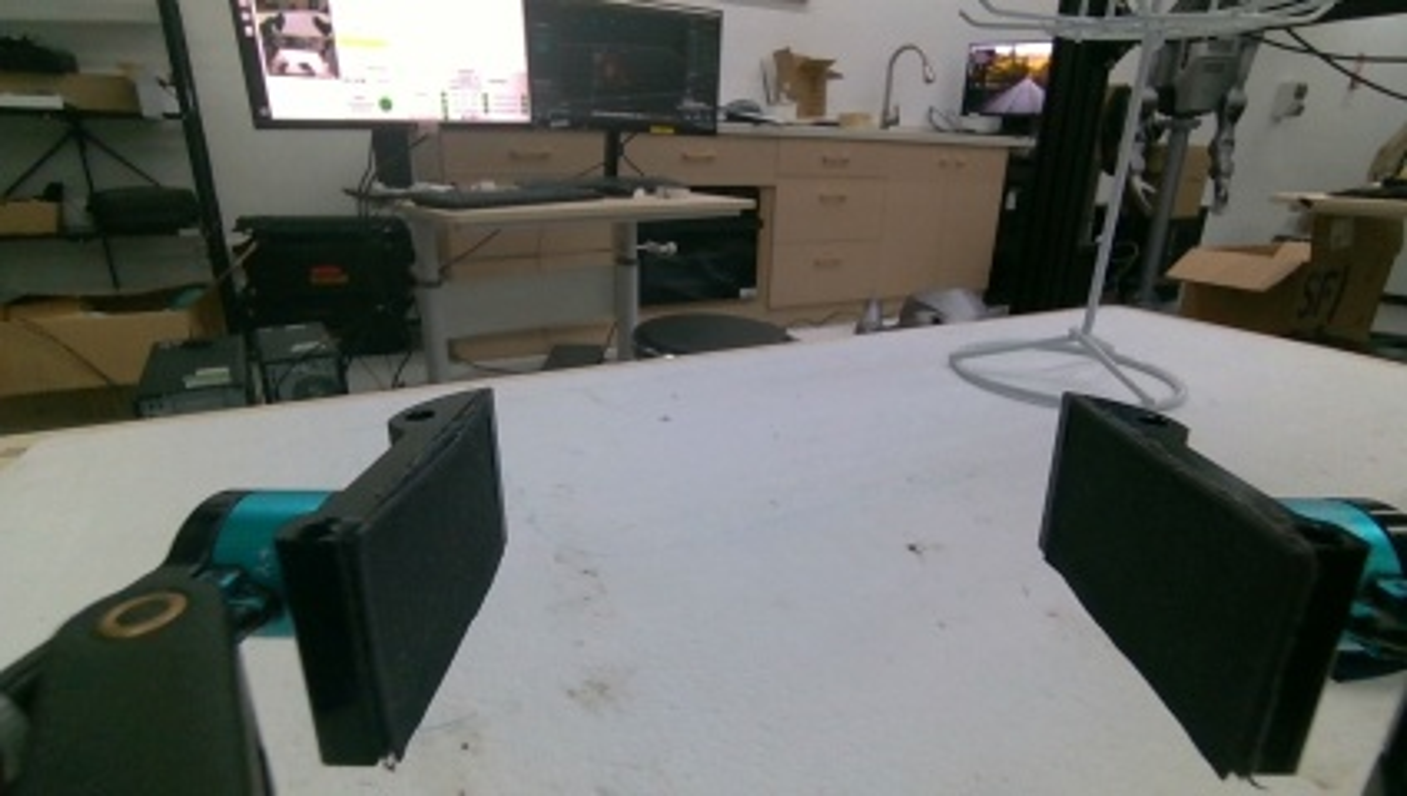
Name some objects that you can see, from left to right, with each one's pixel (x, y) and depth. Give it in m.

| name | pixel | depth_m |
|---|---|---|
| cardboard box | [71, 343] | 1.928 |
| black shelf | [74, 134] | 2.363 |
| cardboard box | [81, 91] | 2.176 |
| computer monitor | [343, 64] | 1.437 |
| white desk | [446, 310] | 1.741 |
| wooden drawer cabinet | [466, 154] | 2.161 |
| black computer keyboard | [499, 197] | 1.467 |
| computer monitor | [615, 67] | 1.825 |
| black stool | [695, 333] | 1.406 |
| wooden drawer cabinet | [695, 160] | 2.388 |
| white desk | [788, 568] | 0.247 |
| cardboard box | [801, 81] | 2.826 |
| wooden drawer cabinet | [804, 273] | 2.729 |
| computer monitor | [1007, 81] | 3.139 |
| cardboard box | [1329, 286] | 1.373 |

